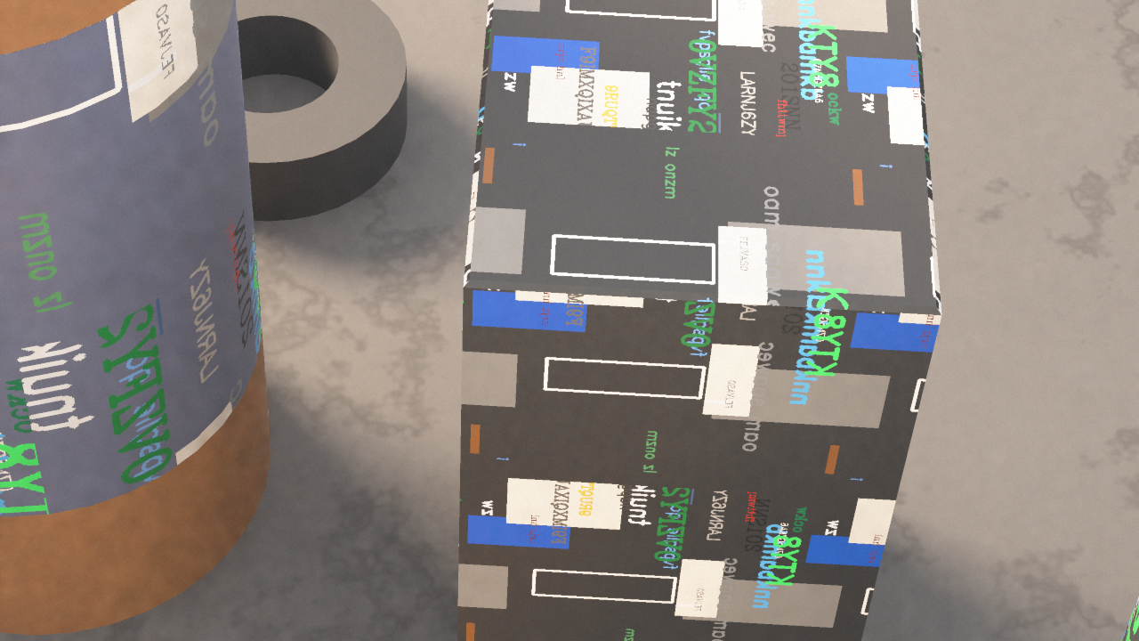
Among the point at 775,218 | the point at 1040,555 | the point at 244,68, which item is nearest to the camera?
the point at 775,218

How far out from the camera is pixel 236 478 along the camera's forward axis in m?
0.48

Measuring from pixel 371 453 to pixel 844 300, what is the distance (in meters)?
0.20

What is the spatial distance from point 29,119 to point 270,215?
177 mm

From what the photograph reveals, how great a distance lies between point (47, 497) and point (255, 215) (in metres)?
0.12

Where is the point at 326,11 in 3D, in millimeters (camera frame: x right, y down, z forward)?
(-57, -72, 572)

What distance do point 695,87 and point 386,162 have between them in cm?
21.7

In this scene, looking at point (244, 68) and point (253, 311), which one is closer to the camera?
point (253, 311)

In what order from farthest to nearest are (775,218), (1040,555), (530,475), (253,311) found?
(1040,555) > (253,311) > (530,475) > (775,218)

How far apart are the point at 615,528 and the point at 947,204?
0.723 ft

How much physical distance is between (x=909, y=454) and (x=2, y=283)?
0.21 metres

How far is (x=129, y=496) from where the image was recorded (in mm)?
457

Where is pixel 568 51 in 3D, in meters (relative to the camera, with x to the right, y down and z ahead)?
(0.000, -0.039, 0.359)

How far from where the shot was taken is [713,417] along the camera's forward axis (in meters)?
0.35

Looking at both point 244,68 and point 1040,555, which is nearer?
point 1040,555

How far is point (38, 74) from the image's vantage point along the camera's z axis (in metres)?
0.37

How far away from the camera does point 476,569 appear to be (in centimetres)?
38.1

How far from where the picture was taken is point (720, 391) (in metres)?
0.34

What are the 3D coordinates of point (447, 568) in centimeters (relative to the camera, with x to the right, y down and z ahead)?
(-2.5, 5.0, 49.6)

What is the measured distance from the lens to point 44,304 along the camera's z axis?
1.342ft

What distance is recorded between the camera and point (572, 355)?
0.34 meters

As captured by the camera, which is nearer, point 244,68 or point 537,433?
point 537,433

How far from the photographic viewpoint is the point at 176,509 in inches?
18.49
